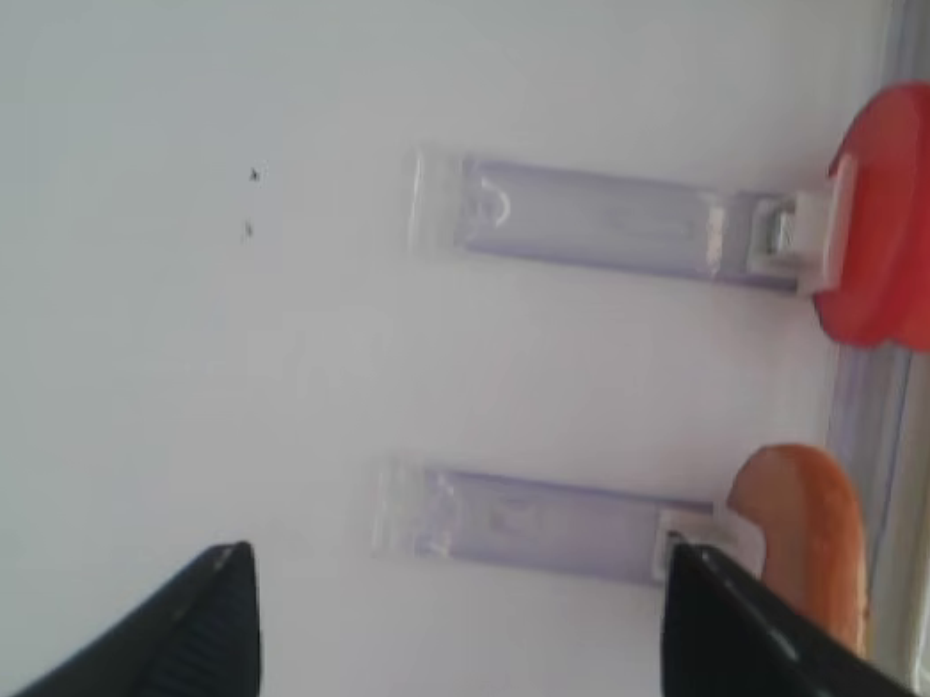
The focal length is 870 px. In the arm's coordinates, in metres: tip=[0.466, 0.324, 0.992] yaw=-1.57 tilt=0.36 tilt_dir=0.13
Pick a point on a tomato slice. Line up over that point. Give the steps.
Tomato slice: pixel (898, 139)
Where the gripper would land: (480, 439)
Gap right in the picture ≈ 0.124 m
Gap up in the picture ≈ 0.094 m
Picture right, in the arm's axes = (cos(yaw), sin(yaw)) = (cos(-1.57), sin(-1.57)) = (0.001, -1.000)
Picture up, in the arm's axes = (-sin(yaw), cos(yaw)) = (1.000, 0.001)
Move = gap right · picture right + gap up · picture up = 0.124 · (0.001, -1.000) + 0.094 · (1.000, 0.001) = (0.094, -0.124) m
Goal = tip + move = (0.466, 0.324) + (0.094, -0.124) = (0.560, 0.200) m
Length of the move = √(0.094² + (-0.124)²) = 0.156 m
Already lined up (within 0.02 m)? 0.156 ≥ 0.02, so no
